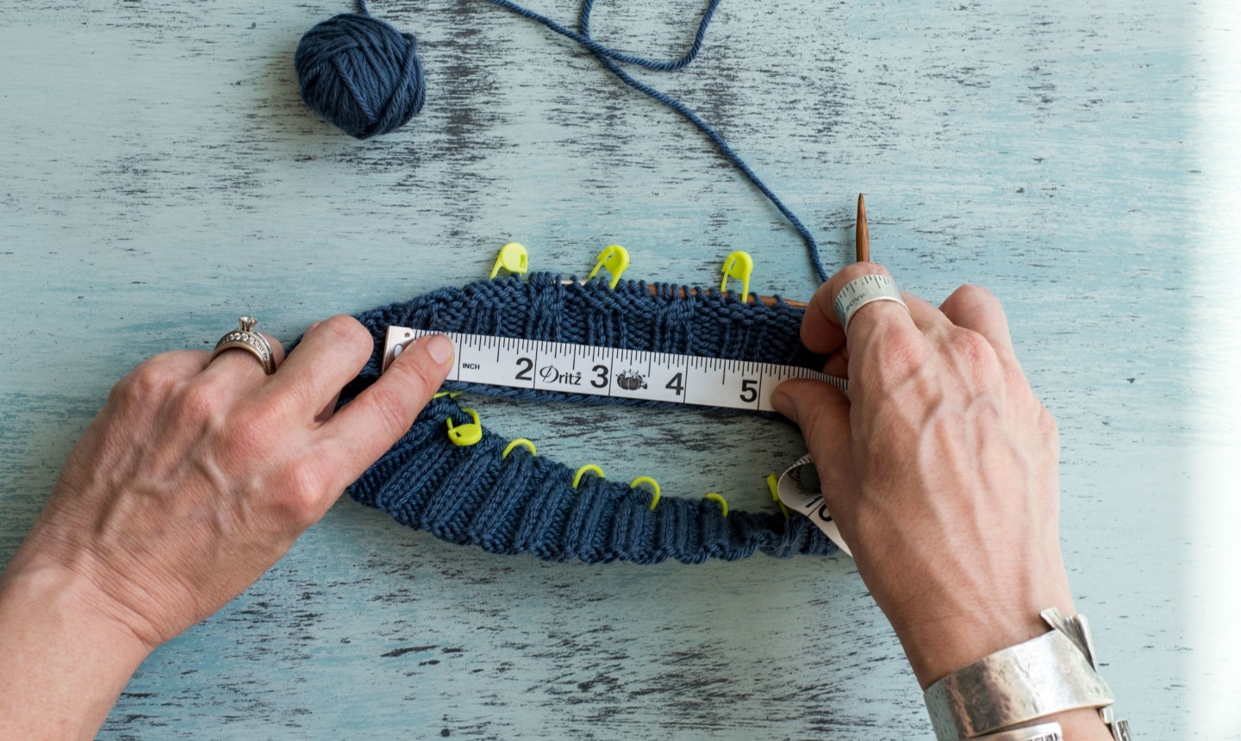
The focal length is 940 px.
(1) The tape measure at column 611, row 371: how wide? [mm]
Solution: 15 millimetres
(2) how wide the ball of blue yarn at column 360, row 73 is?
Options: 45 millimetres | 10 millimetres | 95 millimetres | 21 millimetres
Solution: 45 millimetres
